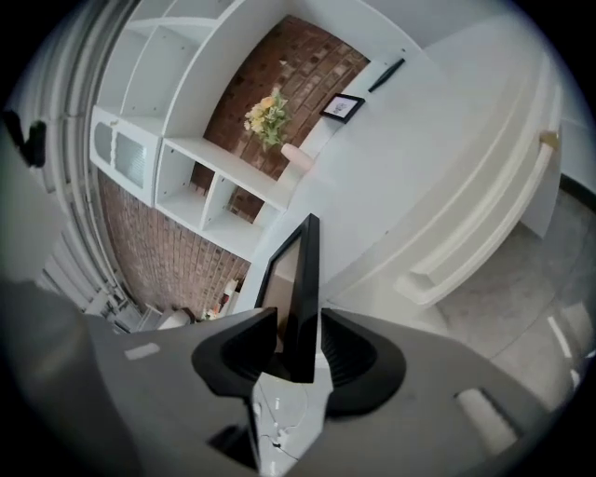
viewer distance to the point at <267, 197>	42.3 cm
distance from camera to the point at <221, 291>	122.9 cm
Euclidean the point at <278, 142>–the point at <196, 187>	57.2 cm
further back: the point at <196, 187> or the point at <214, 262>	The point at <214, 262>
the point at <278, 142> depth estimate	44.2 cm
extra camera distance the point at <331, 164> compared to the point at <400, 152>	17.3 cm
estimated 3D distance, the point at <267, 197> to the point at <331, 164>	22.3 cm
